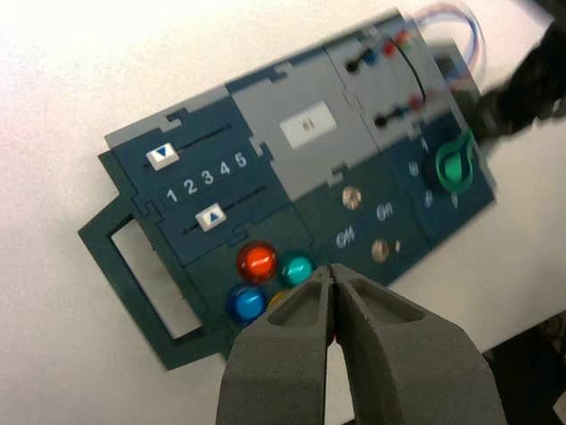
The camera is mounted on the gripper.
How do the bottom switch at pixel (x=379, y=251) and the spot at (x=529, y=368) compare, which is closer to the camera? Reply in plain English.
The bottom switch at pixel (x=379, y=251) is nearer.

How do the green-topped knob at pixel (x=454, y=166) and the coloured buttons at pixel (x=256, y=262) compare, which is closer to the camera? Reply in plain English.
The coloured buttons is nearer.

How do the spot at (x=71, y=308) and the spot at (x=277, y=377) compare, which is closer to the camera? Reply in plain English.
The spot at (x=277, y=377) is nearer.

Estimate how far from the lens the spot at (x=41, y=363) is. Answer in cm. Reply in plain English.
32.1 centimeters.

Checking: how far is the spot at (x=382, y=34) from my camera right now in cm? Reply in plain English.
That's 36.0 centimeters.

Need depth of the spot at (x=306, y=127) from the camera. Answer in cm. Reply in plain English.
The camera is 32.9 centimeters from the spot at (x=306, y=127).

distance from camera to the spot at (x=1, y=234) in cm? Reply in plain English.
About 32.2 centimeters.

